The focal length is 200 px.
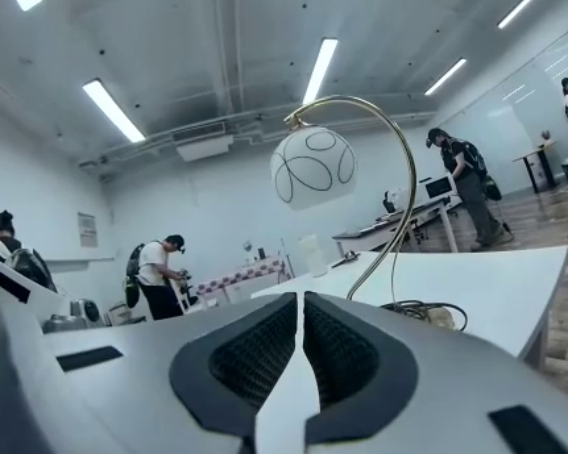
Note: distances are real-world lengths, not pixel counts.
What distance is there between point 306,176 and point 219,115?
3626 millimetres

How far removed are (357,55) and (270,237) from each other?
144.78 inches

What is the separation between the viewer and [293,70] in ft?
8.880

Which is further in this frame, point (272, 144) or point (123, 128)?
point (272, 144)

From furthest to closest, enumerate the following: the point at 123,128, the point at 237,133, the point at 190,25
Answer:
the point at 237,133 > the point at 123,128 > the point at 190,25

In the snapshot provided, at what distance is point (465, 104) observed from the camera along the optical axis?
2.970m

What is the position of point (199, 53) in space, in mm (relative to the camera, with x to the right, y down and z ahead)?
(-1109, -2071, 1813)

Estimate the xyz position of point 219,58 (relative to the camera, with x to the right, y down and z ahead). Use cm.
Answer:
(-89.9, -212.2, 197.7)

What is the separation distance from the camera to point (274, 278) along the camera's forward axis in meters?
3.414

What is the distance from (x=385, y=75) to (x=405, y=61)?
0.551 m

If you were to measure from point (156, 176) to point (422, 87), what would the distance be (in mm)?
6764

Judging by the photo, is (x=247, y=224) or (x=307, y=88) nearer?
(x=307, y=88)

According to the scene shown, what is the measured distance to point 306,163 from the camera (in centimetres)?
22.9

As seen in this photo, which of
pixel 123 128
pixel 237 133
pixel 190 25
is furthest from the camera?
pixel 237 133

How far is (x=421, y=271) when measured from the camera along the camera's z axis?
0.519 meters

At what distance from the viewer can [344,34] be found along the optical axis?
211.0 cm

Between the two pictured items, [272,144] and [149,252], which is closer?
[149,252]

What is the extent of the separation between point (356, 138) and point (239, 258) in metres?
3.439

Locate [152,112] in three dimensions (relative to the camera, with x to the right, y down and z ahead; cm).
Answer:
(-207.9, -166.0, 247.8)

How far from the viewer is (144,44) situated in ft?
4.651

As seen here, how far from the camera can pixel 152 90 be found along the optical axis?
2089 millimetres

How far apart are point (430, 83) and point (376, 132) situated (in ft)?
7.850

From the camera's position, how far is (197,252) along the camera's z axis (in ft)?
11.030
